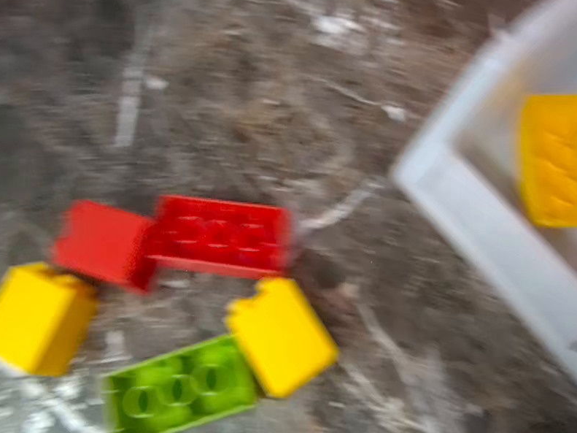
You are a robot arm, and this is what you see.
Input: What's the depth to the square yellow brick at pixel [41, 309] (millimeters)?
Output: 228 millimeters.
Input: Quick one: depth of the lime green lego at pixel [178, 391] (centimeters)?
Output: It's roughly 22.8 centimeters from the lens.
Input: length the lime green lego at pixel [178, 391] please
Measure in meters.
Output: I'd say 0.068 meters.
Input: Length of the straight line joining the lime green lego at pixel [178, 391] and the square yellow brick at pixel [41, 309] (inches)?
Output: About 2.9 inches, straight-line.
